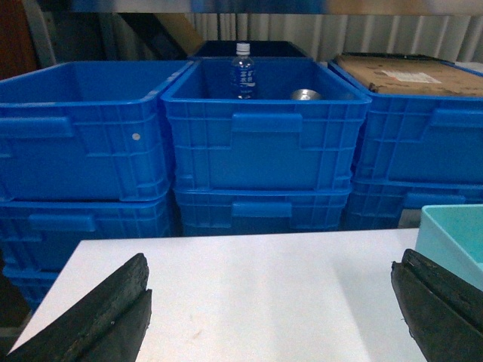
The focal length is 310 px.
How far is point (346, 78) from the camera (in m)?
0.614
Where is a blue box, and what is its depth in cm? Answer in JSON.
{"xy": [269, 142], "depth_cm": 47.9}
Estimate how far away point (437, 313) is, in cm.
8.4
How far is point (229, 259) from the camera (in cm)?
45.9
